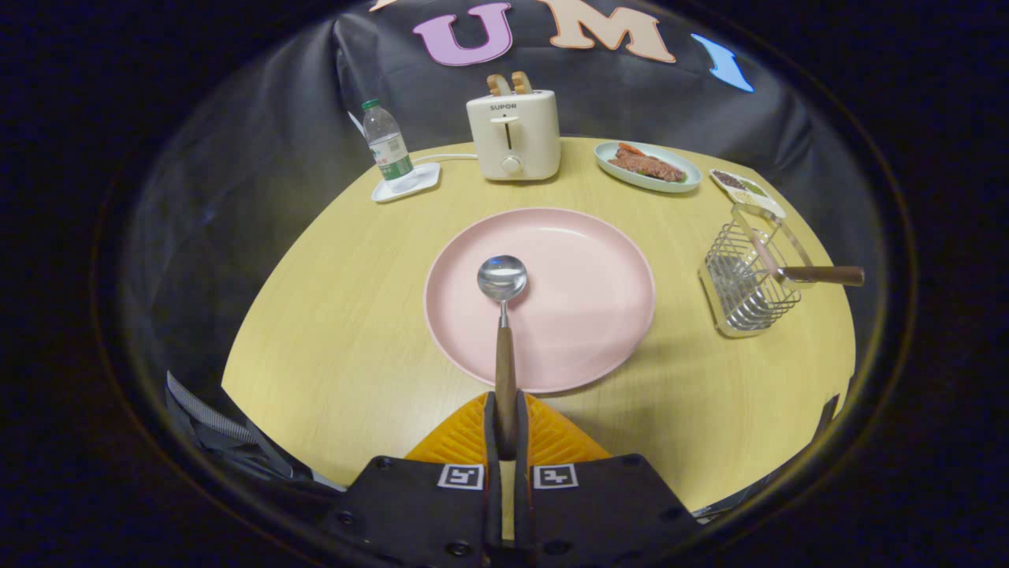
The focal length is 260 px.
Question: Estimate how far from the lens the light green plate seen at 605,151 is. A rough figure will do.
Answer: 17 in

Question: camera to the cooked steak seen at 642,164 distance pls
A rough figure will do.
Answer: 13 in

